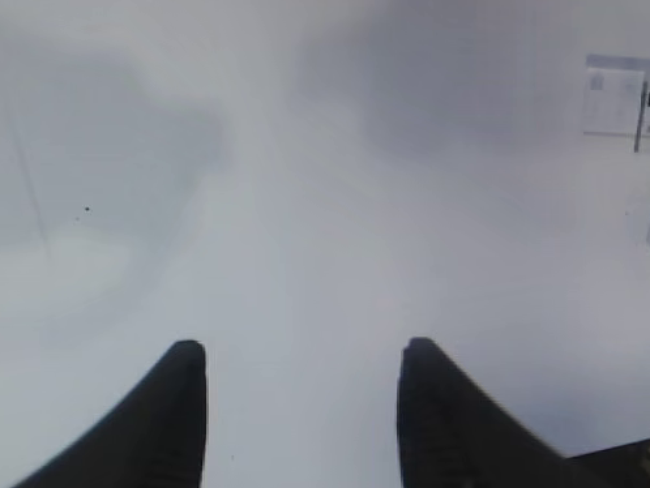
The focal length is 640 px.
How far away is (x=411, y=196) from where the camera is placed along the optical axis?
0.232m

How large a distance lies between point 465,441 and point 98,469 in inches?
1.81

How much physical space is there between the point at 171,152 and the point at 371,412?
0.121 meters

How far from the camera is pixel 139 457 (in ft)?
0.260

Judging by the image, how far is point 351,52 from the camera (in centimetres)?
21.9

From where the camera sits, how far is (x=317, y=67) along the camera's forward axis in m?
0.218

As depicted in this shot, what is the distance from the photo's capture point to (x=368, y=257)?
234 millimetres

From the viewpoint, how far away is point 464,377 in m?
0.104

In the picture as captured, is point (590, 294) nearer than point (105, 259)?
No

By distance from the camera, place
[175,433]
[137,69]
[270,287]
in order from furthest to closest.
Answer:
[270,287]
[137,69]
[175,433]

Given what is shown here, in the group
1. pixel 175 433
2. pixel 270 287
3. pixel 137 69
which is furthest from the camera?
pixel 270 287

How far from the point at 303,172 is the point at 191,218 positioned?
0.042m

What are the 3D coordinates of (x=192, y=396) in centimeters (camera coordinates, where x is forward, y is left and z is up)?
(10.3, 2.1, -2.4)

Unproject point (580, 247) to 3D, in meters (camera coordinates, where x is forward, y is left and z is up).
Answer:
(0.247, -0.095, -0.001)

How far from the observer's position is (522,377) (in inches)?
9.97

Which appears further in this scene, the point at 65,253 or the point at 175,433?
the point at 65,253

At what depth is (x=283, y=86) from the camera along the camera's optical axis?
21.7 cm

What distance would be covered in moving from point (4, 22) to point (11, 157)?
0.042 meters

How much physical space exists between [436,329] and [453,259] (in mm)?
27

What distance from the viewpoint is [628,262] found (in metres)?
0.252

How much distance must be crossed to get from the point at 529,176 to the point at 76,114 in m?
0.160

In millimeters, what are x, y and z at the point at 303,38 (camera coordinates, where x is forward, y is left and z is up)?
(215, 7, 70)

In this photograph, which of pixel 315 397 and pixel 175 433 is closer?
pixel 175 433
